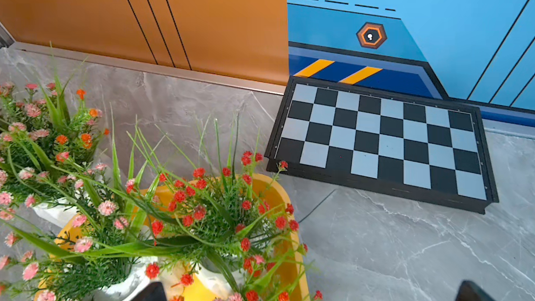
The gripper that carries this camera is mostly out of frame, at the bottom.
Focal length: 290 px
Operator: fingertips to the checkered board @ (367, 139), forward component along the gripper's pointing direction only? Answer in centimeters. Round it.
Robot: Approx. 32cm
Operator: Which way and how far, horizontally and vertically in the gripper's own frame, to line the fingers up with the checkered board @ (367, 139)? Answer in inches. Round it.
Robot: 3in to the right; 4in down
